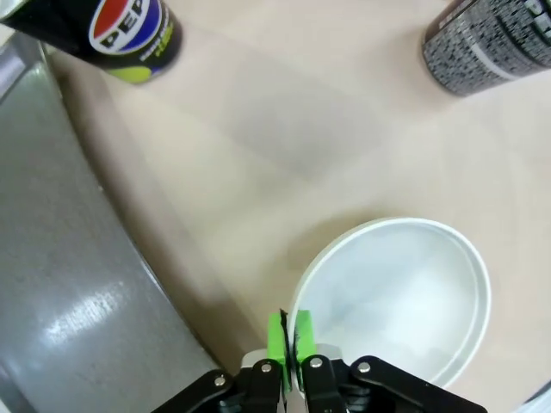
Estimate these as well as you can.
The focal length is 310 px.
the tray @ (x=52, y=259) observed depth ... 0.18 m
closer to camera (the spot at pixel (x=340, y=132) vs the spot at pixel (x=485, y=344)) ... The spot at pixel (x=340, y=132)
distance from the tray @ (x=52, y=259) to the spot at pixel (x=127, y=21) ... 0.16 m
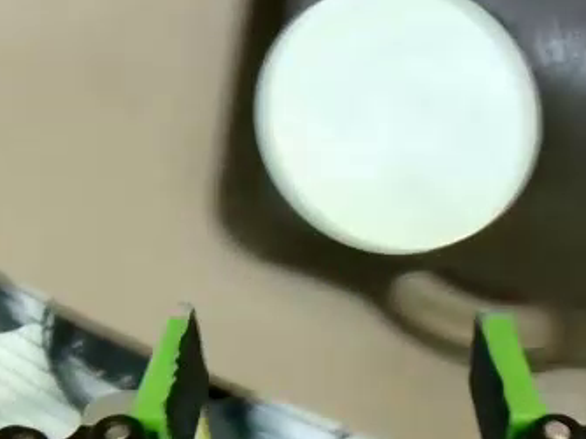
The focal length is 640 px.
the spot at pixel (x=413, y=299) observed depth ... 0.32 m
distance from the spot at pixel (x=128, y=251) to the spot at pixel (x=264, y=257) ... 0.11 m
